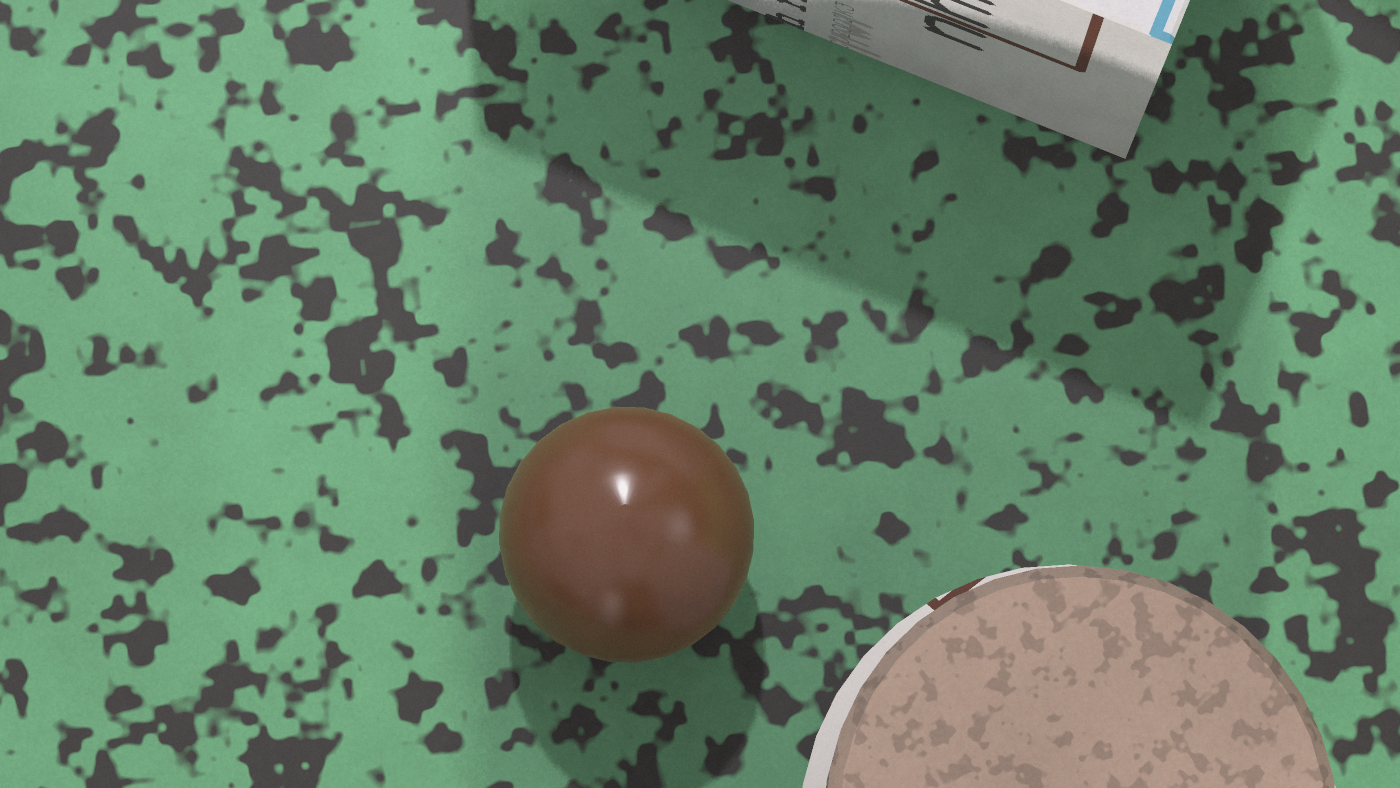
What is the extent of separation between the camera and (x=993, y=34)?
691 mm

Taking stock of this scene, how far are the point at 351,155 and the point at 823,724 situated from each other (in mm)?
163

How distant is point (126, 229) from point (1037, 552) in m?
0.169

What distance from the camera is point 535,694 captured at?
707 millimetres

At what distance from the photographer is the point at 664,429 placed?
2.234 ft

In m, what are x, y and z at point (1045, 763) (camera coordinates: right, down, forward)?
(0.050, 0.053, 0.598)

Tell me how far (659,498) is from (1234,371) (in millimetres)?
113

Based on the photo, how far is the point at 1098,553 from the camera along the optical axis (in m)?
0.713

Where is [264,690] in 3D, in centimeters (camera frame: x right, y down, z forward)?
(-7.5, 5.1, 70.7)

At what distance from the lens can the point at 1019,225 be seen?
28.55 inches

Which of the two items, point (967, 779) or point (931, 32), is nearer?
point (967, 779)

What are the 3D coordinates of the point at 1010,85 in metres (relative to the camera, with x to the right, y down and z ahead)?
(0.054, -0.053, 0.714)

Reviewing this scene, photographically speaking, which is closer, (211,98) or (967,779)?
(967,779)

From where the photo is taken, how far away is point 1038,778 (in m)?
0.597

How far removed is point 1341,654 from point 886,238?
0.350 feet

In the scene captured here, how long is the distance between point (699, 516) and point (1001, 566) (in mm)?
65

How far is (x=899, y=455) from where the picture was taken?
71.6cm

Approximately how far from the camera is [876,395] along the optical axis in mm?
719

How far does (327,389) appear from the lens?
71.8 centimetres

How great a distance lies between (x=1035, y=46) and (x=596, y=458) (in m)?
0.101
